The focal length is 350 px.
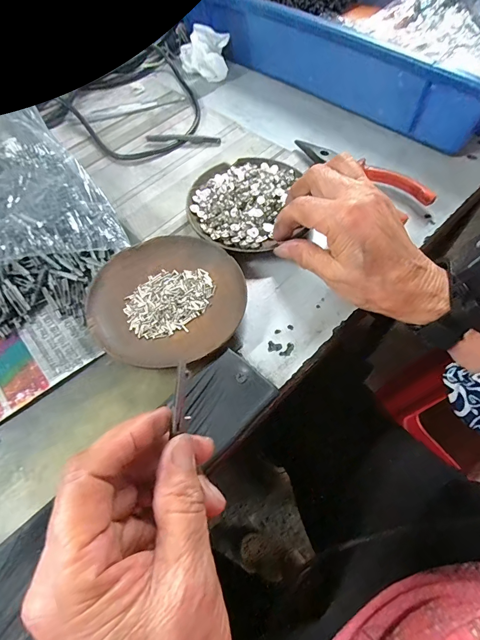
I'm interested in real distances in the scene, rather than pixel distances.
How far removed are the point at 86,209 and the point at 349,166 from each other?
217mm

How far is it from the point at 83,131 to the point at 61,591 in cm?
42.9

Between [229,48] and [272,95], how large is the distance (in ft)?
0.331

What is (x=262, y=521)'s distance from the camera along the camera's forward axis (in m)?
0.766

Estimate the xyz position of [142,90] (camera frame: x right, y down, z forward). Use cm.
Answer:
(-12.0, -28.3, 43.3)

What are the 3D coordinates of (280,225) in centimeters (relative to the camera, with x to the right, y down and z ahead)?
(3.1, -7.3, 27.0)

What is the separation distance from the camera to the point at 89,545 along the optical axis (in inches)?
4.78

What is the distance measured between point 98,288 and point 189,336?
80 mm

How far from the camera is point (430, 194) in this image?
1.009 ft

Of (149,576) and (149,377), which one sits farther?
(149,377)

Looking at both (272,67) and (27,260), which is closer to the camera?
(27,260)

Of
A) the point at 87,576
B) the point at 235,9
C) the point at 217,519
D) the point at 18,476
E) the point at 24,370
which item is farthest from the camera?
the point at 217,519

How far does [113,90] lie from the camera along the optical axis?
436 millimetres

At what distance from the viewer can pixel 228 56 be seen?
462 millimetres

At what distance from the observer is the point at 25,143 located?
316 millimetres

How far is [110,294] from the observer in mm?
266

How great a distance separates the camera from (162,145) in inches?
14.84

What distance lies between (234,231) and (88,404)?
17.2cm

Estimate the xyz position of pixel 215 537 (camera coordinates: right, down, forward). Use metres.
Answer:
(-0.050, 0.444, 0.719)

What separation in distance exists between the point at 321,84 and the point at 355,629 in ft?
1.667

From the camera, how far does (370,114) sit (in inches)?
15.31

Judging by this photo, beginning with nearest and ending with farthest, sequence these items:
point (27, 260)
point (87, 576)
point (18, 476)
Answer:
point (87, 576)
point (18, 476)
point (27, 260)

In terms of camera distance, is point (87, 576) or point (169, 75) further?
point (169, 75)
